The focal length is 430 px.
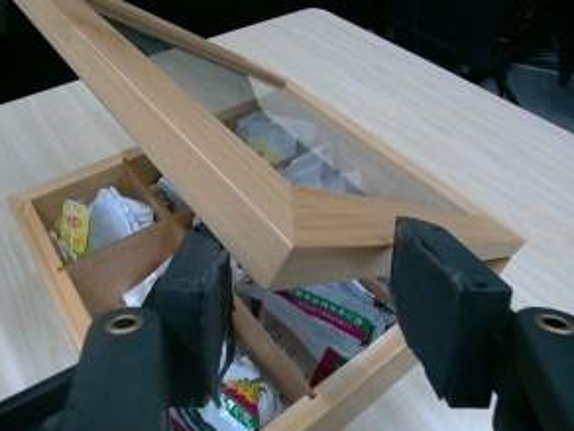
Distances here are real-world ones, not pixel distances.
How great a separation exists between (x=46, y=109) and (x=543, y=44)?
206.9 centimetres

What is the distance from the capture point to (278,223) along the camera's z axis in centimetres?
8.0

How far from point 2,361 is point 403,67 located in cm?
53.3

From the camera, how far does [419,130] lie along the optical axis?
470 millimetres

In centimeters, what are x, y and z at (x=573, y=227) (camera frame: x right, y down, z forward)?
(25.2, 1.1, 38.2)

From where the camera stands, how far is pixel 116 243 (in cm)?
25.3

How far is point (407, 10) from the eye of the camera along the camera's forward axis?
1762 mm

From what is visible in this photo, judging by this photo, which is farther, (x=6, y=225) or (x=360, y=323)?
(x=6, y=225)

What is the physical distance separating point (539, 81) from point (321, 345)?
1984 millimetres

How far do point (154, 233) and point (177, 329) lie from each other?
0.683ft

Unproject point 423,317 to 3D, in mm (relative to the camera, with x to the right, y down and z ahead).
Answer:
(25, 19, 80)

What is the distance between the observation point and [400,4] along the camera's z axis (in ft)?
5.79

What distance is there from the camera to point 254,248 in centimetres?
8.2

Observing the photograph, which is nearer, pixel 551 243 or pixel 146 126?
pixel 146 126

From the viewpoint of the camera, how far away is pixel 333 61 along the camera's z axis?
1.861ft

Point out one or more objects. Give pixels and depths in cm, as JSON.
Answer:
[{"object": "lid", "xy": [291, 225], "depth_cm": 8.3}]

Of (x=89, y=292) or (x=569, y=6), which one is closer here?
(x=89, y=292)

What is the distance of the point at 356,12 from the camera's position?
1.64m
